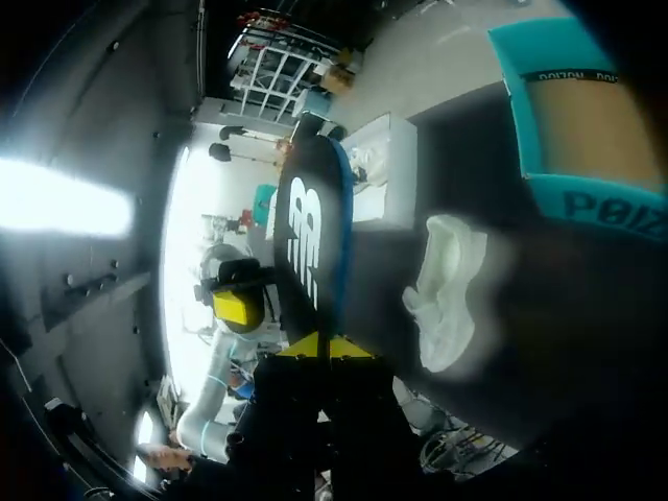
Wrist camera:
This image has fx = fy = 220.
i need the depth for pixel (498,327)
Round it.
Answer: Pixel (498,327) sits about 0.3 meters away.
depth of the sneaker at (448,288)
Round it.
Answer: 0.3 meters or so.
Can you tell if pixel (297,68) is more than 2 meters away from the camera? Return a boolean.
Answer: True
